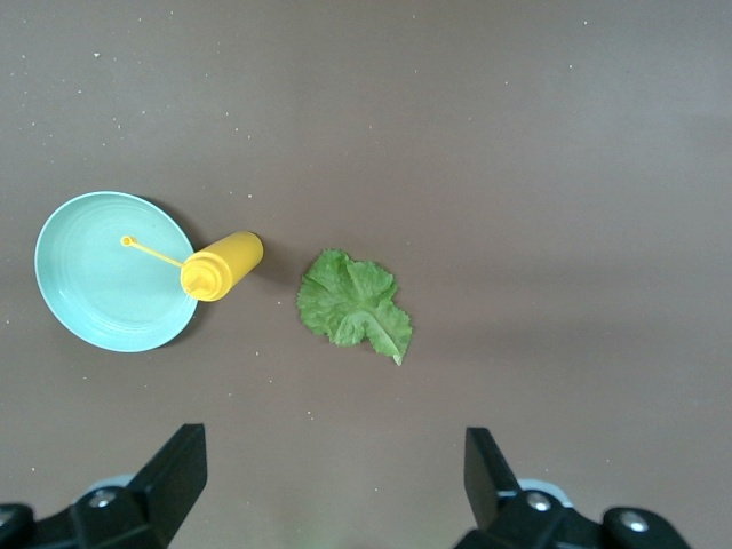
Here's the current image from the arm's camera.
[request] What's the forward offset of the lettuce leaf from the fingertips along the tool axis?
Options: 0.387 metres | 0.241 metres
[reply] 0.387 metres
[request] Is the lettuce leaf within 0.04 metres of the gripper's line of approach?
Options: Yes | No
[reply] Yes
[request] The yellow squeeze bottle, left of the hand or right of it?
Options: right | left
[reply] left
